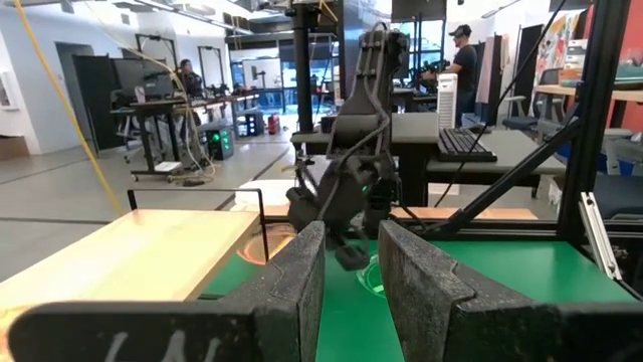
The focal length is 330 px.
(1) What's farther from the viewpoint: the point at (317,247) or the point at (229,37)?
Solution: the point at (229,37)
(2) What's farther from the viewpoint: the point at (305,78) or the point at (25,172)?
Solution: the point at (25,172)
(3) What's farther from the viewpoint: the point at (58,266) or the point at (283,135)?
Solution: the point at (283,135)
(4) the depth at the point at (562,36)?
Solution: about 334 centimeters
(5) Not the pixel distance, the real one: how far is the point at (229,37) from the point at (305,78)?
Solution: about 469 centimeters
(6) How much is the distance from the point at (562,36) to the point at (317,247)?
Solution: about 437 centimeters
